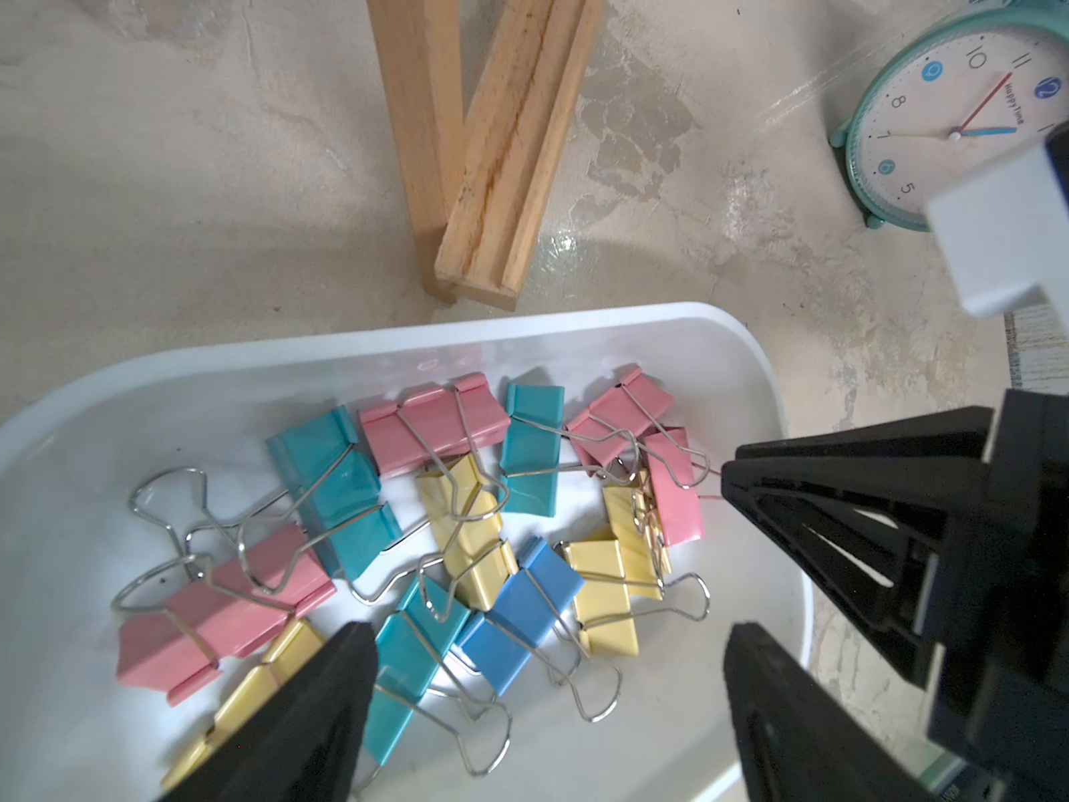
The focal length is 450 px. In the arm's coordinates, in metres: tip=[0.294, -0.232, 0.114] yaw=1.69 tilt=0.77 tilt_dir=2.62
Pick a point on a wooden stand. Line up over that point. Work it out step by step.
Wooden stand: at (491, 174)
Where the gripper would land: (445, 561)
Error right in the picture ~ 0.000 m
Error up in the picture ~ 0.122 m
Picture right, in the arm's axes = (cos(yaw), sin(yaw)) = (cos(1.69), sin(1.69)) = (-0.119, 0.993)
Picture up, in the arm's axes = (-sin(yaw), cos(yaw)) = (-0.993, -0.119)
Move = error right * picture right + error up * picture up = 0.000 * (-0.119, 0.993) + 0.122 * (-0.993, -0.119) = (-0.121, -0.015) m
Goal = tip + move = (0.294, -0.232) + (-0.121, -0.015) = (0.173, -0.247) m
Distance to move = sqrt((-0.121)**2 + (-0.015)**2) = 0.122 m
Lined up before moving (within 0.02 m)? 0.122 >= 0.02, so no
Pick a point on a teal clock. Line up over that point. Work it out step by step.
Teal clock: at (963, 117)
Where the gripper would land: (445, 561)
Error right in the picture ~ 0.305 m
Error up in the picture ~ 0.232 m
Picture right, in the arm's axes = (cos(yaw), sin(yaw)) = (cos(1.69), sin(1.69)) = (-0.119, 0.993)
Picture up, in the arm's axes = (-sin(yaw), cos(yaw)) = (-0.993, -0.119)
Move = error right * picture right + error up * picture up = 0.305 * (-0.119, 0.993) + 0.232 * (-0.993, -0.119) = (-0.267, 0.275) m
Goal = tip + move = (0.294, -0.232) + (-0.267, 0.275) = (0.027, 0.043) m
Distance to move = sqrt((-0.267)**2 + 0.275**2) = 0.383 m
Lined up before moving (within 0.02 m)? 0.383 >= 0.02, so no
